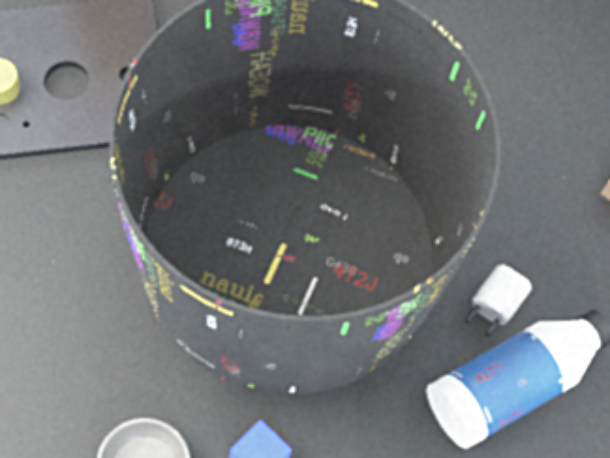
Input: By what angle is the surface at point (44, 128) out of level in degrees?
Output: 0
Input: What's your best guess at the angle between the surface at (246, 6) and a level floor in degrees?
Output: 90
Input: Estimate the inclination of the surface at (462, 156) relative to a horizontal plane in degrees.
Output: 89
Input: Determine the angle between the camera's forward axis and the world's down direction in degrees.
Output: 25
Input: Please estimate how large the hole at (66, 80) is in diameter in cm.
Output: 4.0
